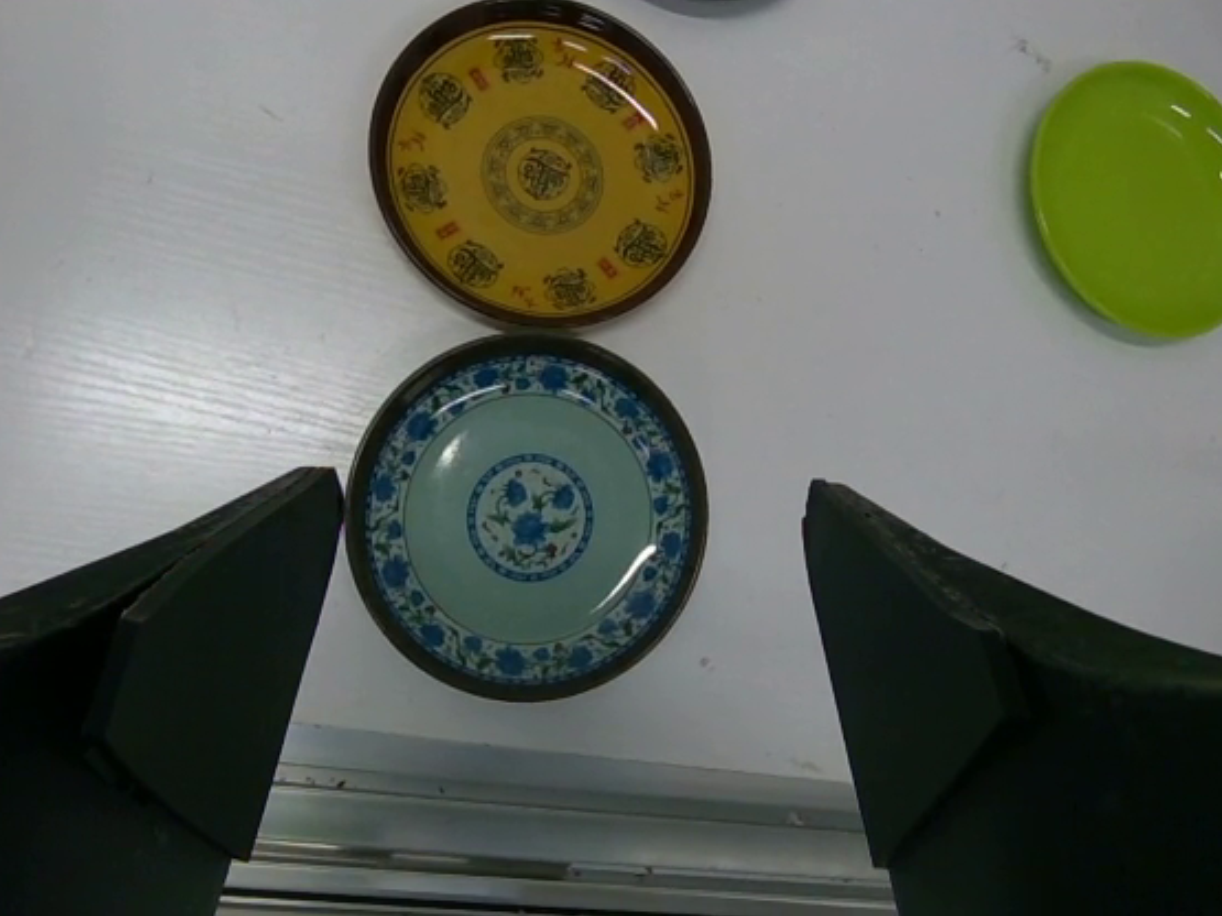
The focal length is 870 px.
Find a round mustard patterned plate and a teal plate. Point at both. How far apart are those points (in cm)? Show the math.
Round mustard patterned plate: pixel (540, 142), depth: about 38.8 cm
Teal plate: pixel (529, 500), depth: about 36.8 cm
Gap in the image plane: about 15.9 cm
Depth gap = 38.8 - 36.8 = 2.0 cm
Straight-line distance = sqrt(gap in the image plane^2 + depth gap^2) = sqrt(15.9^2 + 2.0^2) = 16.0 cm
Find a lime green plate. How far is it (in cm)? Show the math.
Location: (1152, 208)
Opposite edges: (1087, 73), (1214, 327)
Apparent size = sqrt((1214 - 1087)^2 + (327 - 73)^2) = 284 px
Actual size: about 15.2 cm
Distance = focal length * actual size / apparent size = 870 * 15.2 / 284 = 46.6 cm
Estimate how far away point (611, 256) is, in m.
0.389
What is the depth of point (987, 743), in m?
0.078
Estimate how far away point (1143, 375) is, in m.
0.454
